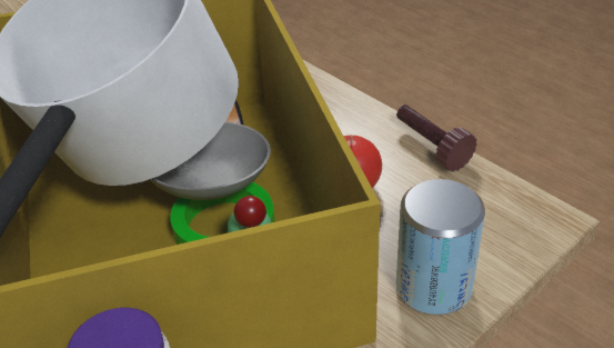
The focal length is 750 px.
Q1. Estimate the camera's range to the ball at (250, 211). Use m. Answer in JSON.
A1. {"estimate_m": 0.679}

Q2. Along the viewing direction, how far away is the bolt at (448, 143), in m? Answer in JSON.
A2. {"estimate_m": 0.823}

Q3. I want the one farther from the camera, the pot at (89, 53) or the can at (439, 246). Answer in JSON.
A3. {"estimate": "pot"}

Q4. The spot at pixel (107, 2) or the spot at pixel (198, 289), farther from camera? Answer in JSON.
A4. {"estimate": "spot at pixel (107, 2)"}

